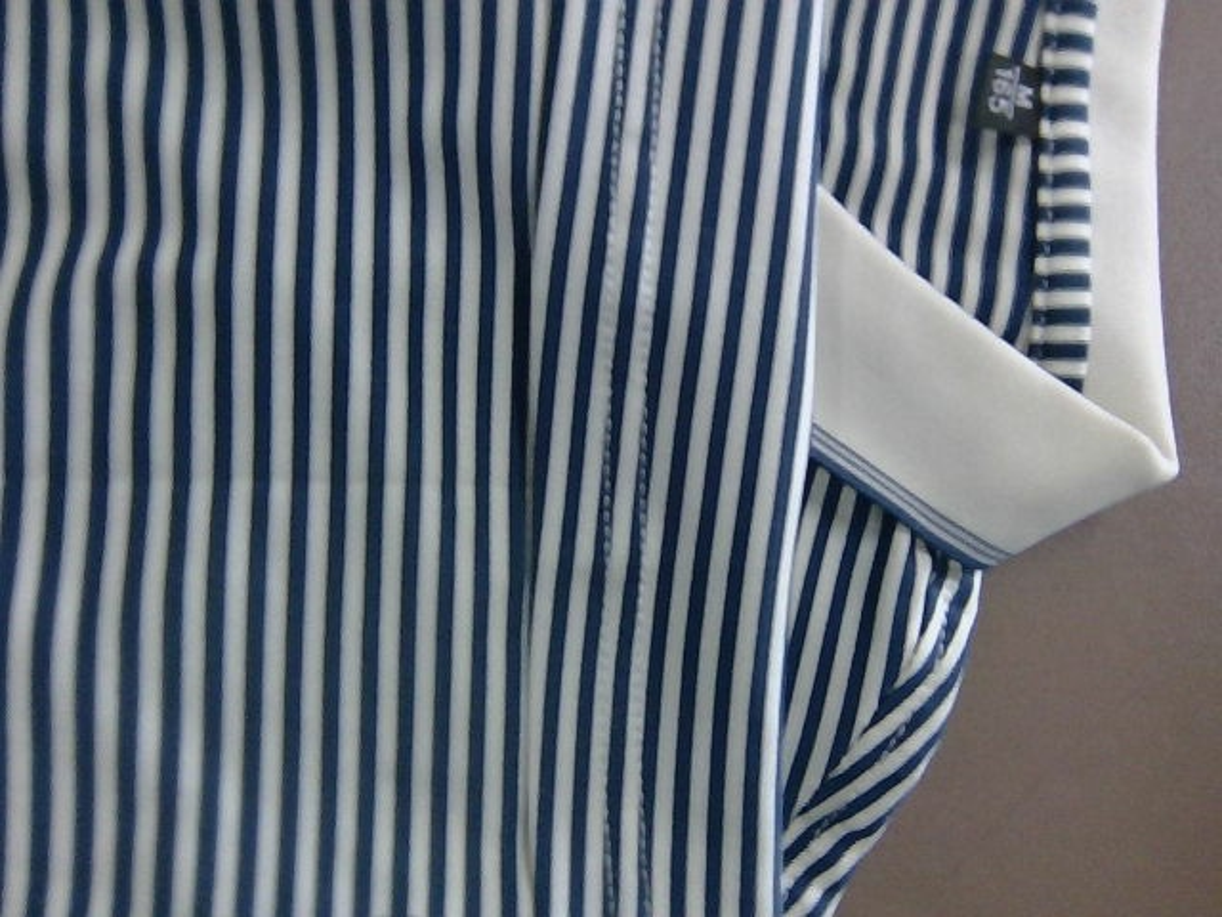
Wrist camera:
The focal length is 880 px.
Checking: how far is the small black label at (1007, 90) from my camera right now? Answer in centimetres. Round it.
17 cm
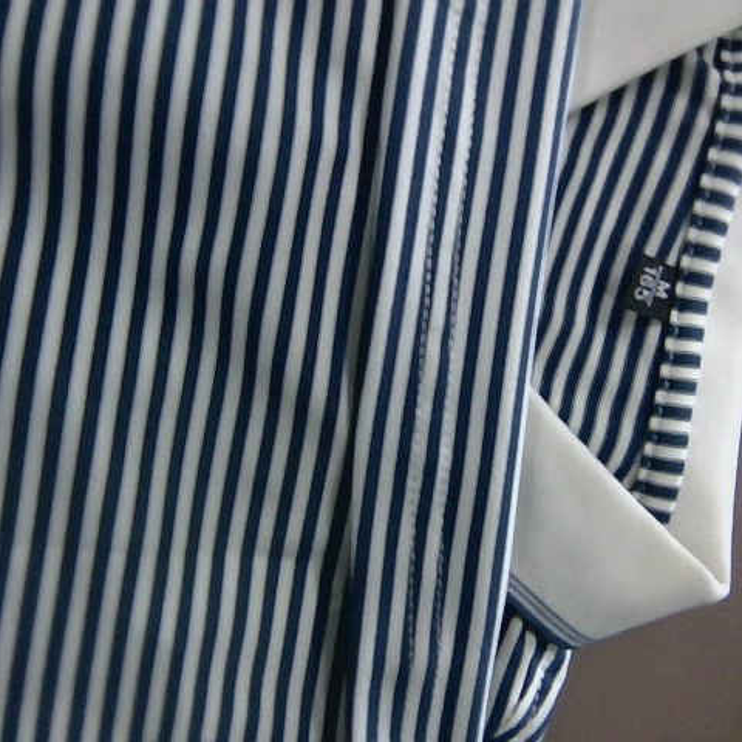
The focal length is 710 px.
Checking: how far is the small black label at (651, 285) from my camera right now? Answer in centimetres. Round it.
18 cm
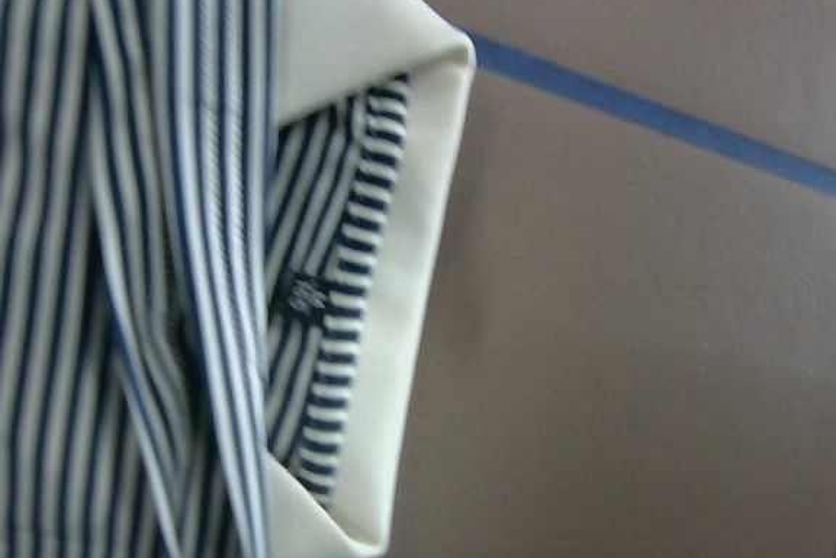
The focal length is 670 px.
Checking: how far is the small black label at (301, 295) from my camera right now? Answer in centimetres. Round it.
20 cm
